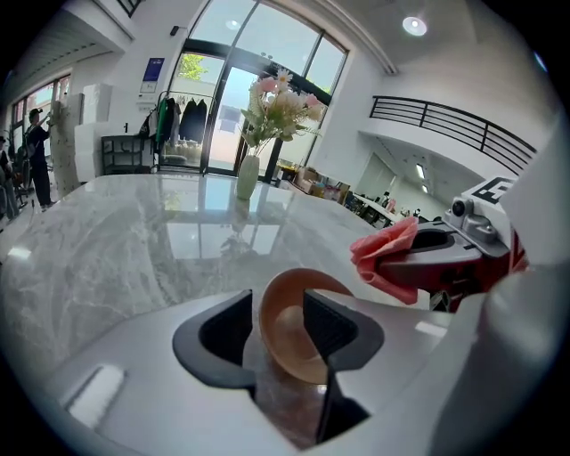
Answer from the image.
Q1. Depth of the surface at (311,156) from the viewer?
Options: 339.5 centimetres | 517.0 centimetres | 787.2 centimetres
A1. 339.5 centimetres

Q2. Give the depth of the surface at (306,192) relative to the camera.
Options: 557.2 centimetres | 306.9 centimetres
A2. 306.9 centimetres

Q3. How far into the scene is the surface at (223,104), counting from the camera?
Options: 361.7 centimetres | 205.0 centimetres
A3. 205.0 centimetres

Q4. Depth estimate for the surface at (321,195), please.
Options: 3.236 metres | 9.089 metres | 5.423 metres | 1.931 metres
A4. 3.236 metres

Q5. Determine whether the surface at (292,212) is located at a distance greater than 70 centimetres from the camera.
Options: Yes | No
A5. No

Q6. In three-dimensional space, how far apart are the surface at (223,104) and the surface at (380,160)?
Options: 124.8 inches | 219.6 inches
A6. 219.6 inches

